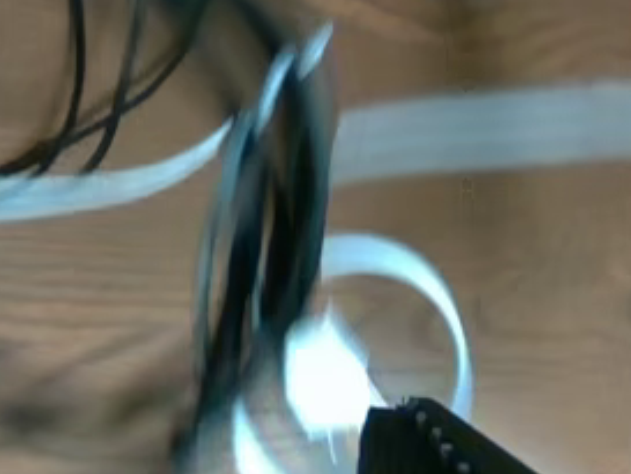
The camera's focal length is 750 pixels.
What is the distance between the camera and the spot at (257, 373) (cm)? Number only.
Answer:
47.7
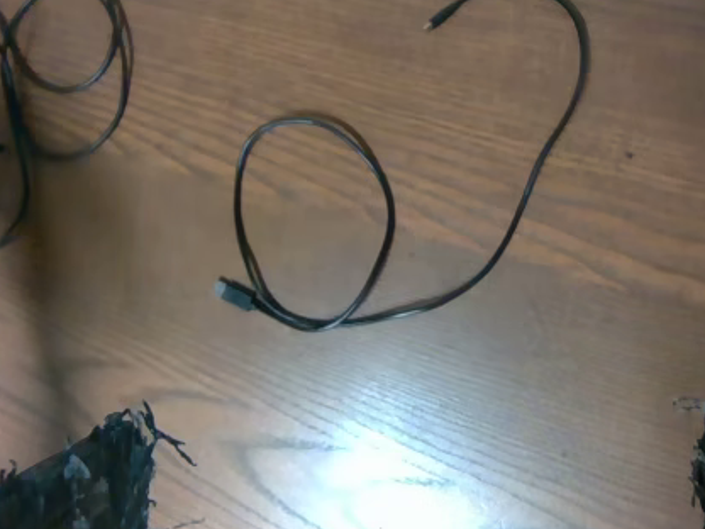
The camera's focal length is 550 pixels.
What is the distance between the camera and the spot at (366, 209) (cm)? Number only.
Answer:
44.9
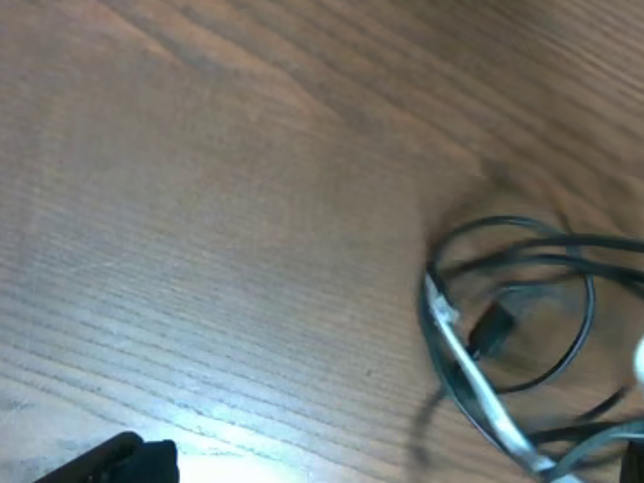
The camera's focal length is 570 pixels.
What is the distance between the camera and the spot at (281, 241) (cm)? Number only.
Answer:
30.1
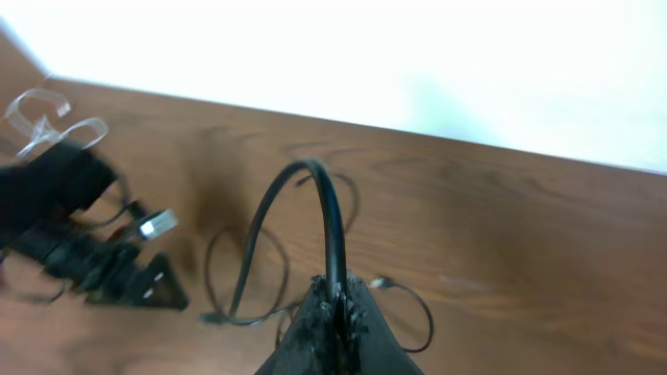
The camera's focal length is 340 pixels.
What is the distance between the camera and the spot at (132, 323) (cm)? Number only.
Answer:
56.5
